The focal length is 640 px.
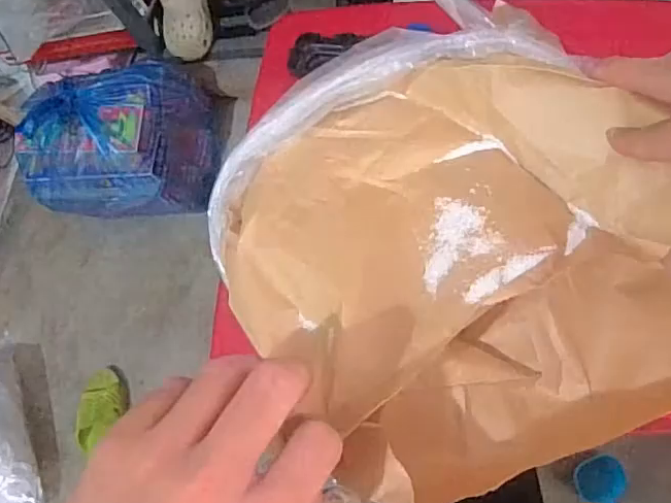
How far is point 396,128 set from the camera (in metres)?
0.374

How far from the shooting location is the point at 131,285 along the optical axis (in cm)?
114.5

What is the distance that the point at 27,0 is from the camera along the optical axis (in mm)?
1096

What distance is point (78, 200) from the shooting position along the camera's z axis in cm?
109.6

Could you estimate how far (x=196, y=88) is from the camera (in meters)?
1.142

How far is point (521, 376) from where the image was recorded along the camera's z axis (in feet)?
1.013

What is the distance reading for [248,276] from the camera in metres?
0.335

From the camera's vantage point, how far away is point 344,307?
295 mm

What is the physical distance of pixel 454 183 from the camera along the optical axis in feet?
1.141

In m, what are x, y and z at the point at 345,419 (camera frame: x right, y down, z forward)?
(0.003, 0.074, 0.274)
